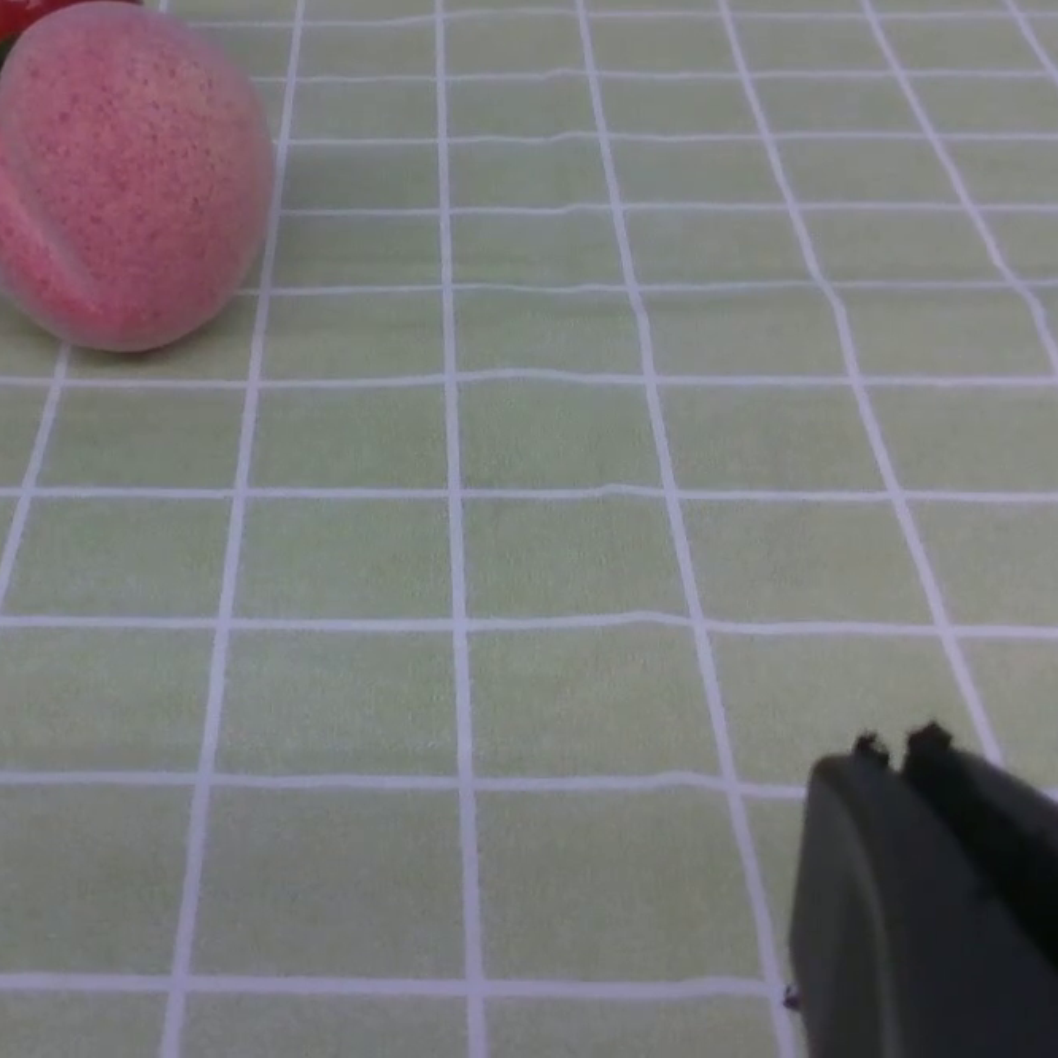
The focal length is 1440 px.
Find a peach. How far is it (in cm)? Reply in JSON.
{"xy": [105, 146], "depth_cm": 31.7}
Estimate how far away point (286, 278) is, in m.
0.383
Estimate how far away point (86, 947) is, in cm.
24.1
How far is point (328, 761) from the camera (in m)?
0.267
